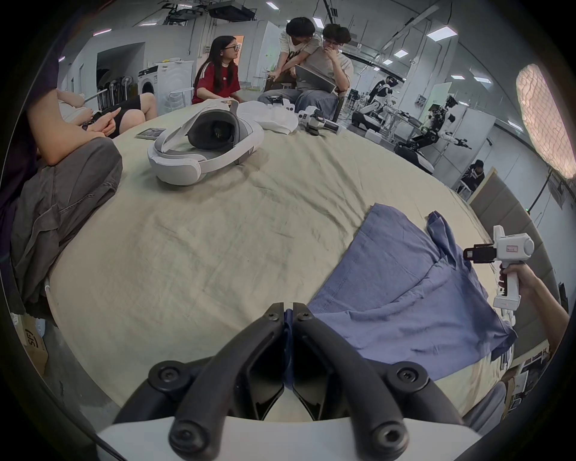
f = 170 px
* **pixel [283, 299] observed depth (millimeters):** 185
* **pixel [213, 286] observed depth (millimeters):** 176
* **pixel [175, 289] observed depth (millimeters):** 161
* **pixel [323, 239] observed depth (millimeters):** 255
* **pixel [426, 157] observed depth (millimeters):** 2716
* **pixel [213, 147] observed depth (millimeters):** 367
